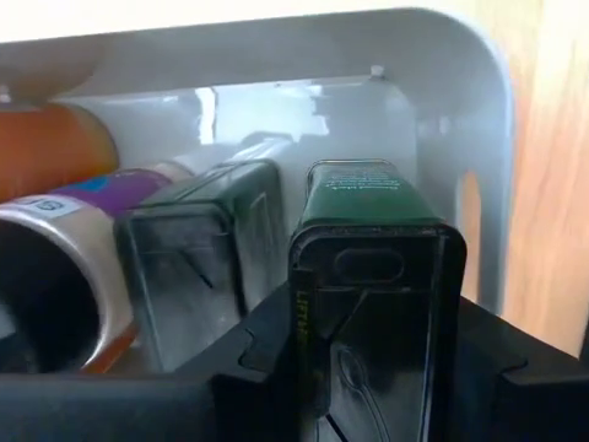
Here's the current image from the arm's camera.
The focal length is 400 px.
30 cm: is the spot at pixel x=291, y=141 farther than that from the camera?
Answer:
No
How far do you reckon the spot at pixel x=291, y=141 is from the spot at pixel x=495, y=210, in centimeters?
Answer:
I get 9.5 cm.
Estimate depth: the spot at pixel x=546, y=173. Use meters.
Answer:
Close to 0.162 m.
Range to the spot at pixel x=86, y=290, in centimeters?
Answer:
Looks like 9.9 cm.
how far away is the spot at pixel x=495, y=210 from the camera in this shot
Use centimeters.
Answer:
I'd say 9.4 cm.
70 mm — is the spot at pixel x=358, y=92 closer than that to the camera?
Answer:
No
